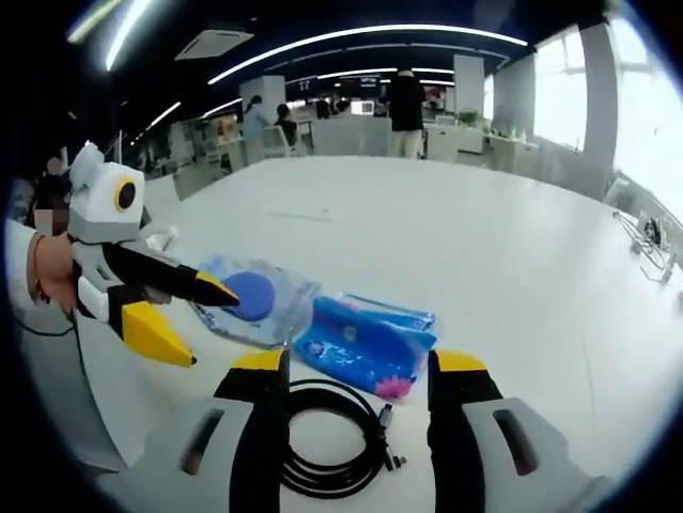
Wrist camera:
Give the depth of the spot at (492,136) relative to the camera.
roughly 2.18m
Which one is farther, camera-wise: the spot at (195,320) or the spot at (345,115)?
the spot at (345,115)
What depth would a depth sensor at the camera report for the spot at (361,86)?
roughly 2.64m
